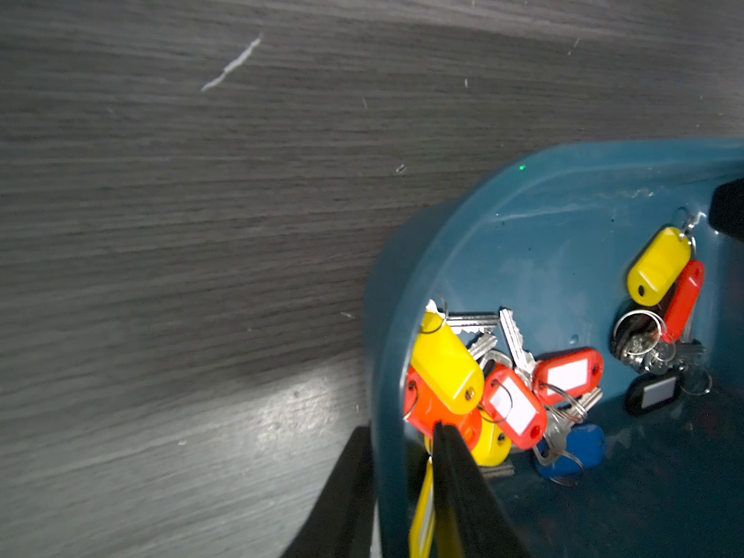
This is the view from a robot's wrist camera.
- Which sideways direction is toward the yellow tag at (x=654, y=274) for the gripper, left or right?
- Right
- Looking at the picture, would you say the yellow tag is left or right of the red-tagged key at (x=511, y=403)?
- Right
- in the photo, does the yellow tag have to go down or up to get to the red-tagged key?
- Down
